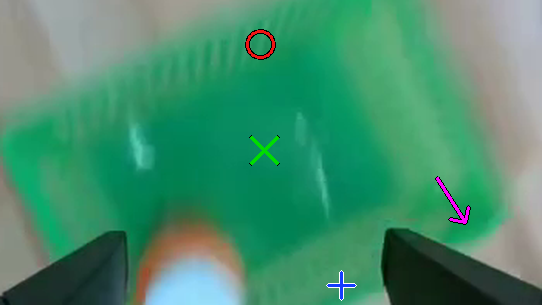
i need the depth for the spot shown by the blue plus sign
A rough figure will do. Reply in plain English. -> Its depth is about 24 centimeters.
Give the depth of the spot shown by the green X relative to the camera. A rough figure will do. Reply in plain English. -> The camera is 24 centimeters from the spot shown by the green X.
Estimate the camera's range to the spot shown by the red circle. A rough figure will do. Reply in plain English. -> It's about 24 centimeters away.
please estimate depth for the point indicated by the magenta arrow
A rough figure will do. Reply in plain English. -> The camera is 25 centimeters from the point indicated by the magenta arrow.
